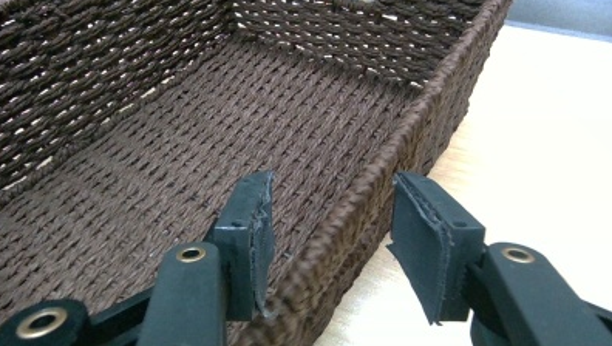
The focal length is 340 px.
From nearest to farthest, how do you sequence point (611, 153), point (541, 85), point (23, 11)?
point (23, 11), point (611, 153), point (541, 85)

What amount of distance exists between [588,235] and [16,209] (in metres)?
0.40

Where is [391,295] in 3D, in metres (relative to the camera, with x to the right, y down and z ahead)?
(0.052, 0.074, 0.201)

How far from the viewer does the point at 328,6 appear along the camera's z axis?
295mm

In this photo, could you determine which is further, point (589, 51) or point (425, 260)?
point (589, 51)

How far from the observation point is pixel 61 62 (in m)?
0.24

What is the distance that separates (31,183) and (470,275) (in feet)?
1.01

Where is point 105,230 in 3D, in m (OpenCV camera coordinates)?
(-0.139, 0.040, 0.230)

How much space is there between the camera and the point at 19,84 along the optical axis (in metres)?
0.23

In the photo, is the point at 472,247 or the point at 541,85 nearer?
the point at 472,247

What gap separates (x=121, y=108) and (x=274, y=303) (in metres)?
0.28

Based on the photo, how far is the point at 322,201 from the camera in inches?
9.17

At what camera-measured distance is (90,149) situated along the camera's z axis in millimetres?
277

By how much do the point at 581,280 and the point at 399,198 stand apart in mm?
180

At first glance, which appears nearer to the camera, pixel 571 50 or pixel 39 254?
pixel 39 254

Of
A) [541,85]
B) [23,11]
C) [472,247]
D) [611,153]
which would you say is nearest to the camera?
[472,247]

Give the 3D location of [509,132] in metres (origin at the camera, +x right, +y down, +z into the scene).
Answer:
(0.164, -0.033, 0.269)

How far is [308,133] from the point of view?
0.27 meters

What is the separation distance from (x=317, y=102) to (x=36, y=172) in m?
0.23

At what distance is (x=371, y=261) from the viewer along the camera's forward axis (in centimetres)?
21.4

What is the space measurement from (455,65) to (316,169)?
0.402 feet

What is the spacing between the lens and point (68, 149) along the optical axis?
27.0 cm

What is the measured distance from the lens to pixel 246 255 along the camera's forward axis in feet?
0.23
